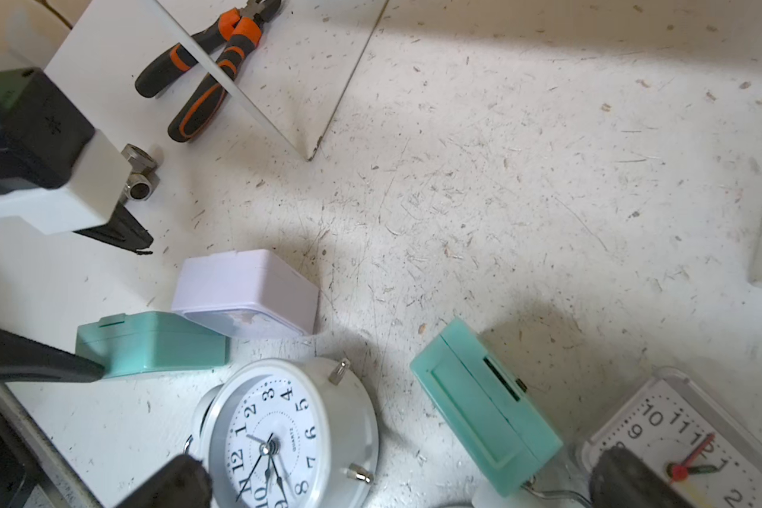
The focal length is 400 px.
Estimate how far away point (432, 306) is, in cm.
23.9
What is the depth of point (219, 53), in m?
0.37
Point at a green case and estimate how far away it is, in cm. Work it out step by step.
Position in the image: (496, 421)
Edge pixels: (451, 428), (519, 380)
Size in the image = √((519 - 451)² + (428 - 380)²) = 83 px
Physical size ≈ 3.3 cm
Depth = focal length × physical size / size in the image = 400 × 3.3 / 83 = 15.9 cm
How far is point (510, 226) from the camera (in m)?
0.24
